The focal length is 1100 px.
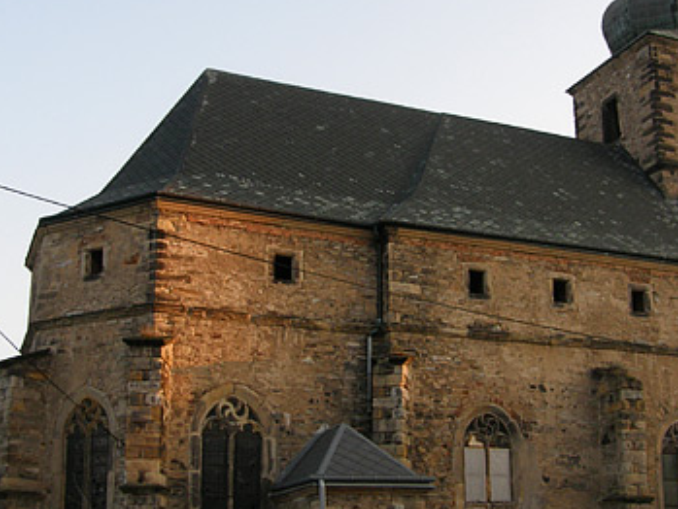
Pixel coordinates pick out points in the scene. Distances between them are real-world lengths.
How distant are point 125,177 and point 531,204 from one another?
9.49m

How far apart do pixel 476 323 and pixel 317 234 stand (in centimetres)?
394

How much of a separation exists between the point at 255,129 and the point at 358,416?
23.5ft

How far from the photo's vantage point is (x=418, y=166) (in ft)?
86.8

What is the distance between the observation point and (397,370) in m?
21.8

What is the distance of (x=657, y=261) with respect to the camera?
84.4 feet

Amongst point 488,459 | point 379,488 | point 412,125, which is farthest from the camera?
point 412,125

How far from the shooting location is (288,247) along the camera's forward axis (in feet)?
74.3

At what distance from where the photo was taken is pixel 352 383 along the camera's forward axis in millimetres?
22369

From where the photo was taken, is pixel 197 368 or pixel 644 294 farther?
pixel 644 294

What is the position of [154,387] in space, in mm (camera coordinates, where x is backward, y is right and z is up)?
(-20213, -3333, -2405)

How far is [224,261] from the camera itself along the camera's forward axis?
2192cm

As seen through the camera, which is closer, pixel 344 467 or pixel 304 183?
pixel 344 467

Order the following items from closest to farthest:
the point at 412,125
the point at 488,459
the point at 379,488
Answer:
the point at 379,488 → the point at 488,459 → the point at 412,125

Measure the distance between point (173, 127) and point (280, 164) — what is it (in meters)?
2.67

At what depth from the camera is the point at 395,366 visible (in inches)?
857

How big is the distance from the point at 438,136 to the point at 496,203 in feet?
9.97

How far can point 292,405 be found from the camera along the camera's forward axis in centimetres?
2175

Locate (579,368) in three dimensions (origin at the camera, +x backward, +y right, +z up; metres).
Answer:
(-24.39, 5.38, -2.53)

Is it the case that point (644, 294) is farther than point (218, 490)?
Yes

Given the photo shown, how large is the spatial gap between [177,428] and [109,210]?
4.63 metres

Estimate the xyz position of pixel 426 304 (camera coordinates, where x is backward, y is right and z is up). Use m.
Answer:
(-23.18, 1.85, -1.04)

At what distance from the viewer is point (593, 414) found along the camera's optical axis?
79.3 feet
